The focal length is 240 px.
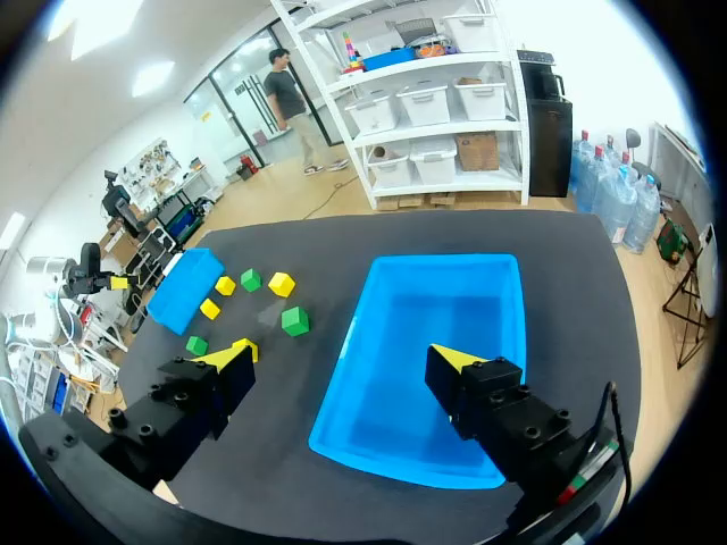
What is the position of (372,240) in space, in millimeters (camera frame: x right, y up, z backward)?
(41, 46, -433)

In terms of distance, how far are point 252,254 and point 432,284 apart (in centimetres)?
45.6

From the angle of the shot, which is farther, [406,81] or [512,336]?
[406,81]

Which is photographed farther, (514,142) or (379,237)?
(514,142)

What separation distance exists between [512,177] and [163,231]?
4644 mm

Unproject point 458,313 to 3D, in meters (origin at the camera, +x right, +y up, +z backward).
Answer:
(0.134, -0.060, -0.271)

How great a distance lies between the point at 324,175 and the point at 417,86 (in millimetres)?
1622

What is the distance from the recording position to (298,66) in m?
2.398

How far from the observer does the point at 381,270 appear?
0.290 meters

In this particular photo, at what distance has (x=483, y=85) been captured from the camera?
806 mm

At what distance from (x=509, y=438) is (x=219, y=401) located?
0.308 ft

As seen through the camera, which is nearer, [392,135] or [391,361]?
[391,361]

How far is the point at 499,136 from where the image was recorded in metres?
1.250

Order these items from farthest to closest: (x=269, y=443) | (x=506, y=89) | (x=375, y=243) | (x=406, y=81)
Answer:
1. (x=406, y=81)
2. (x=506, y=89)
3. (x=375, y=243)
4. (x=269, y=443)

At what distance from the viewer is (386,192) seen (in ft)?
5.235

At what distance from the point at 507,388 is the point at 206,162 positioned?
571.0 centimetres

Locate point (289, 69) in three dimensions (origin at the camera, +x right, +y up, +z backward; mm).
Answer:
(-847, 2743, -2455)

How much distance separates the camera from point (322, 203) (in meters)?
2.130

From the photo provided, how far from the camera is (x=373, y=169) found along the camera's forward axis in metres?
1.502

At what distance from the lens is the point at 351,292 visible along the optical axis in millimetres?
371

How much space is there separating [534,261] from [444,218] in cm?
17.8

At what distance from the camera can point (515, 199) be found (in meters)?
1.264

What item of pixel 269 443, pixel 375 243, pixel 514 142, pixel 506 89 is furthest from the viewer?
pixel 514 142
